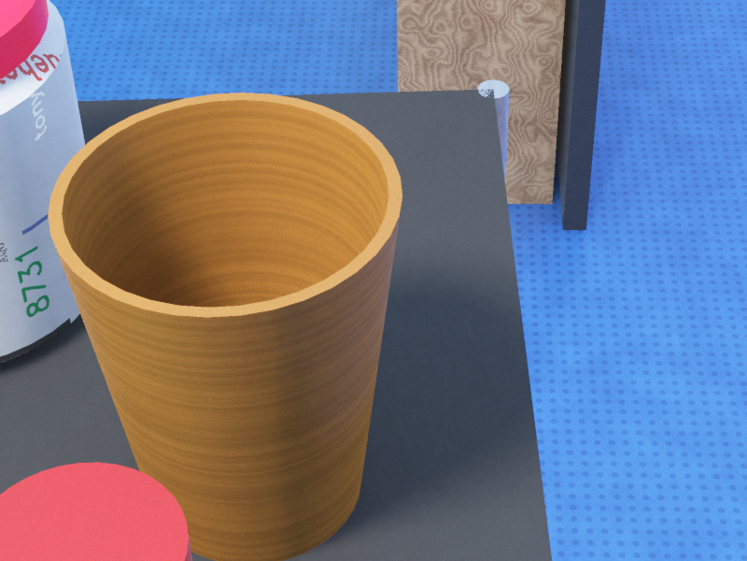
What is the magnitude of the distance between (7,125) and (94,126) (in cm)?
13.4

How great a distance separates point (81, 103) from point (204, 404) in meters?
0.224

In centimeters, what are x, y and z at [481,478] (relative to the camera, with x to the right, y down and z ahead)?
(2.8, 5.2, 42.5)

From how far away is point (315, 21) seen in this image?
3.038 meters

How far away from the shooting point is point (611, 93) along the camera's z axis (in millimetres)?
2845

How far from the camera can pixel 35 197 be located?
16.90 inches

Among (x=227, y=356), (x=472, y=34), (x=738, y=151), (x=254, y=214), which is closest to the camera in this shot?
(x=227, y=356)

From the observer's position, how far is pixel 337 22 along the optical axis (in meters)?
3.031

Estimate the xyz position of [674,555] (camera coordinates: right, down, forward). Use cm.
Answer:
(38.7, 35.4, 209.2)

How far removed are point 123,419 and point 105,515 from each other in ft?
0.539

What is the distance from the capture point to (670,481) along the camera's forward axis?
7.171ft

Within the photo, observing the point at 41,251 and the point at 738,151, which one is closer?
the point at 41,251

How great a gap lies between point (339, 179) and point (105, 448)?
0.343 feet

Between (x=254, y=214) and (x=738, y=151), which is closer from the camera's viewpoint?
(x=254, y=214)

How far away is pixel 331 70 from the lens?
291.7 centimetres

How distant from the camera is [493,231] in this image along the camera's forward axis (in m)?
0.498

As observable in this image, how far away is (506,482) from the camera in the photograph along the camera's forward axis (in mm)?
423

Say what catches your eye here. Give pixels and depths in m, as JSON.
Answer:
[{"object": "cup", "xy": [248, 373], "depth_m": 0.347}]
